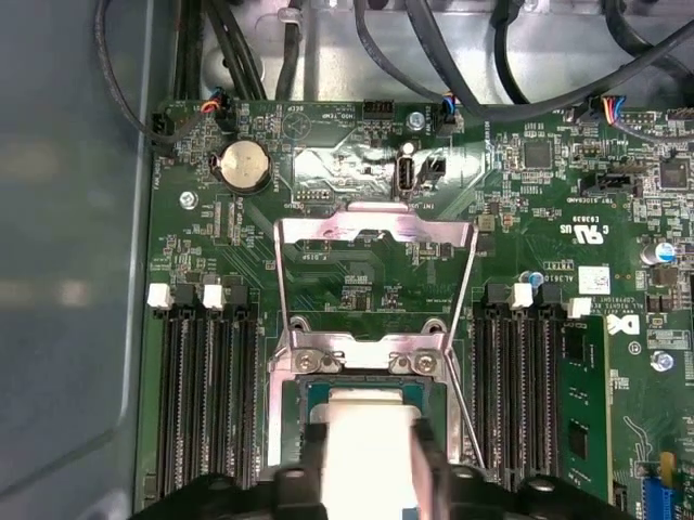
Compared with the spot at pixel <55, 300>, is the green circuit board at <218, 272> closer to the camera? Reply YES or NO. NO.
is the spot at pixel <161, 425> closer than 30 centimetres to the camera
Reply YES or NO. YES.
is the camera less than 30 centimetres away from the spot at pixel <155, 404>
Reply YES or NO. YES.
